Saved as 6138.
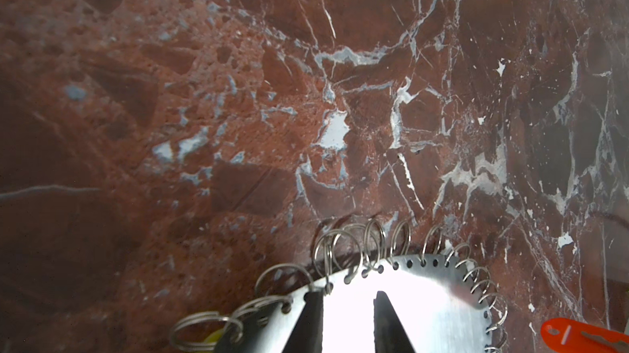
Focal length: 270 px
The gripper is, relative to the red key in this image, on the left.
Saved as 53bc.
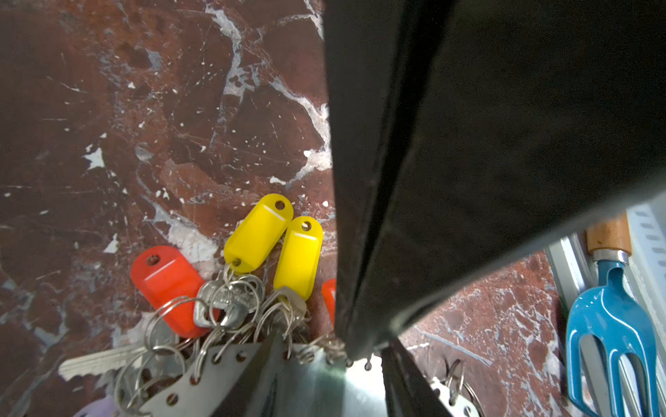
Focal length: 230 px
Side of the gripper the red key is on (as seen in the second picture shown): left
